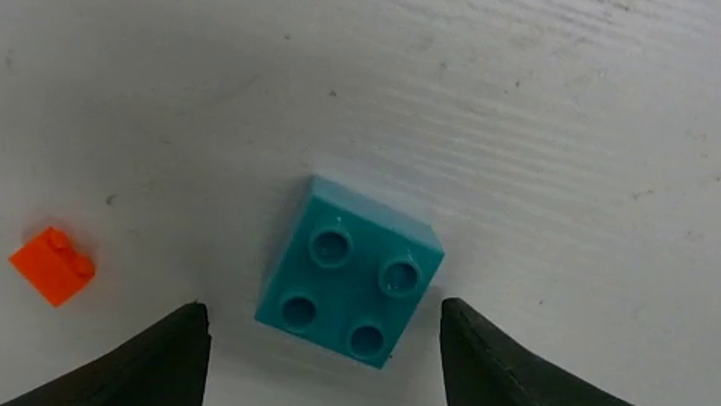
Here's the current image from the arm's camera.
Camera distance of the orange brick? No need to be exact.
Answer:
0.14 metres
